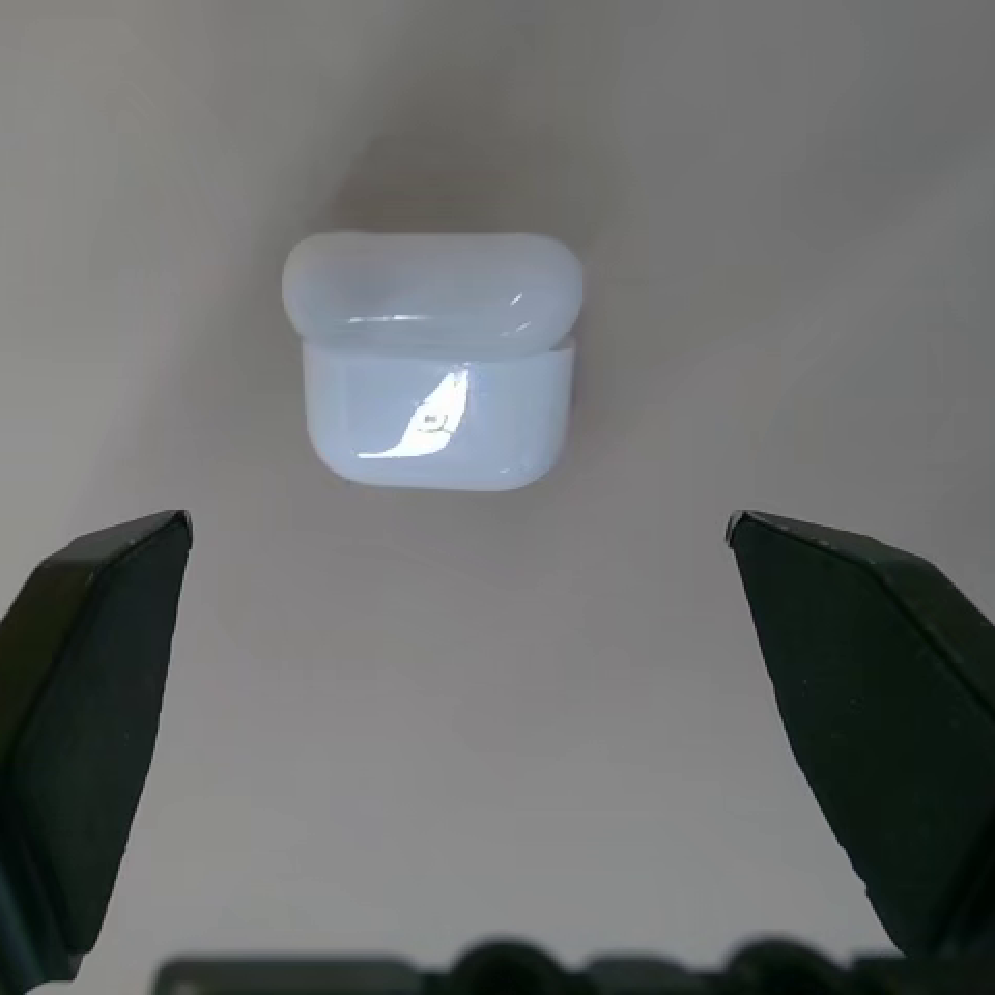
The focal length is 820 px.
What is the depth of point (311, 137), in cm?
14.2
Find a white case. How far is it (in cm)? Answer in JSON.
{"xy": [430, 386], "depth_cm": 13.4}
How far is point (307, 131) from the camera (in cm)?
14.2
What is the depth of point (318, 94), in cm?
13.9
